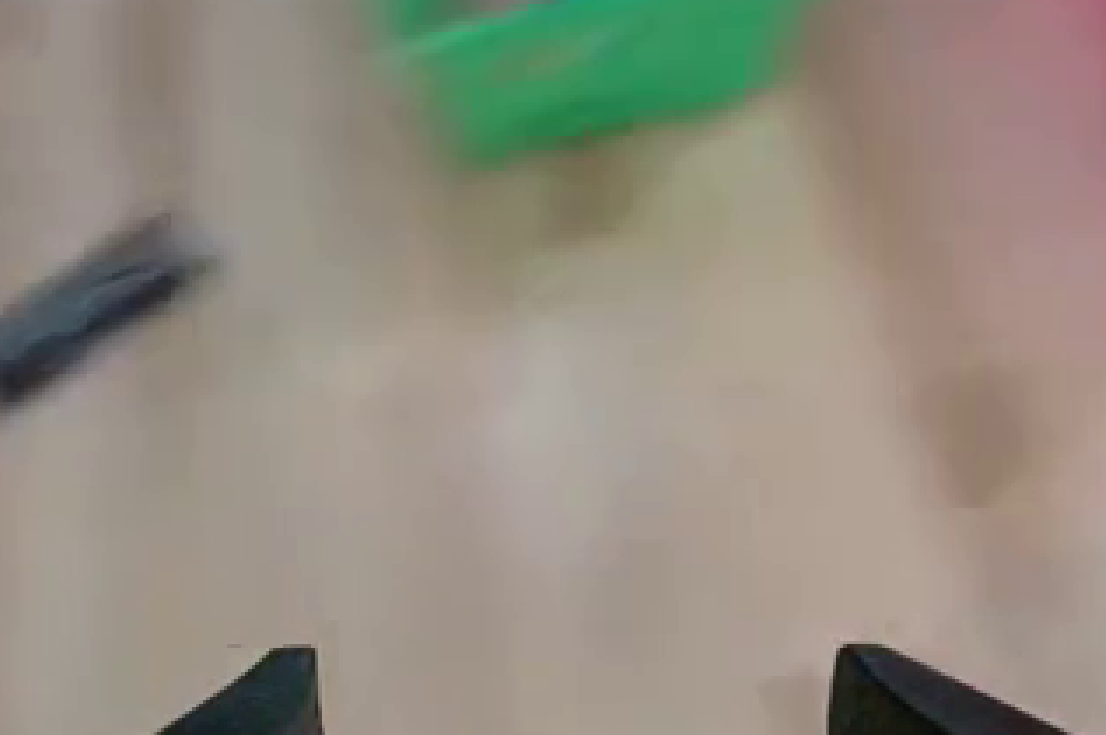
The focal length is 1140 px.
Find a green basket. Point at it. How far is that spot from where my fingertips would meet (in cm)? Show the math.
Where the fingertips would meet: pixel (612, 708), depth ≈ 10.9 cm
Green basket: pixel (659, 43), depth ≈ 29.0 cm
Ahead = object depth - fingertip depth = 29.0 - 10.9 = 18.1 cm
Right of the fingertips ≈ 3.0 cm
Down from the fingertips ≈ -13.8 cm
Straight-line distance = √(ahead² + right² + down²) = √(18.1² + 3.0² + (-13.8)²) = 23.0 cm
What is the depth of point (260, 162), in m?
0.335
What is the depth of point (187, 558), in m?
0.277
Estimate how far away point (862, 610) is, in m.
0.251
